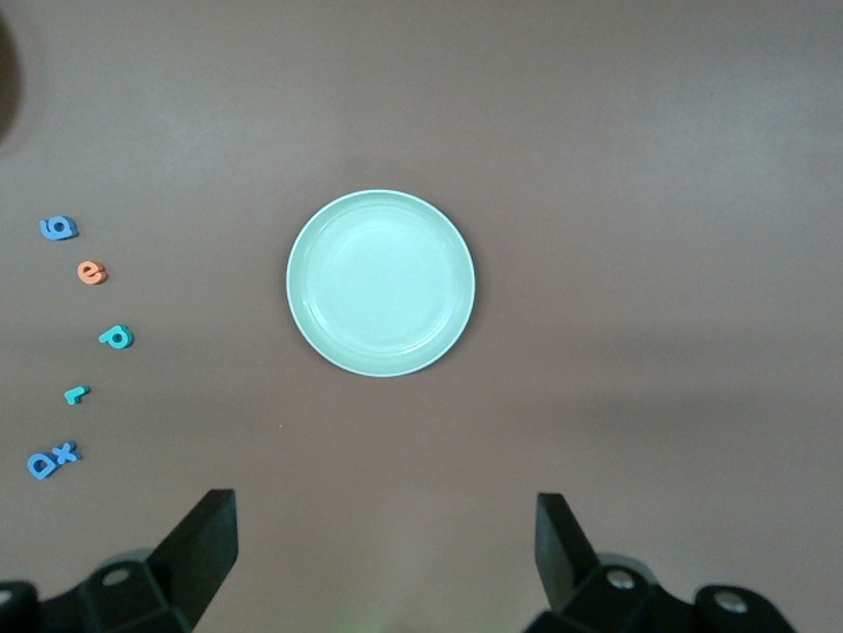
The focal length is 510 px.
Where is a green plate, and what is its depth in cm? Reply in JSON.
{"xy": [381, 281], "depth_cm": 55.6}
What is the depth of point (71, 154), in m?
0.55
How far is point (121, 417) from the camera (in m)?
0.60
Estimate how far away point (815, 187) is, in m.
0.53
